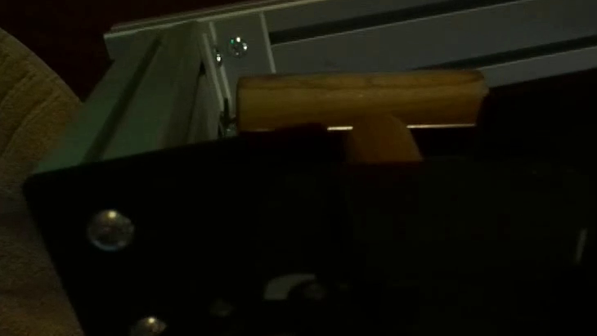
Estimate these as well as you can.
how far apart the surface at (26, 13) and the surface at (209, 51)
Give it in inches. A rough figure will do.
6
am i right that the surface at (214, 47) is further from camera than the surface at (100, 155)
Yep.
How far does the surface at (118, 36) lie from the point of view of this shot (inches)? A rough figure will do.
15
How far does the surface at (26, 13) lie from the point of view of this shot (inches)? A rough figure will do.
16
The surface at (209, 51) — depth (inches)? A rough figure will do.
14
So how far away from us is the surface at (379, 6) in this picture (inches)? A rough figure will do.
15
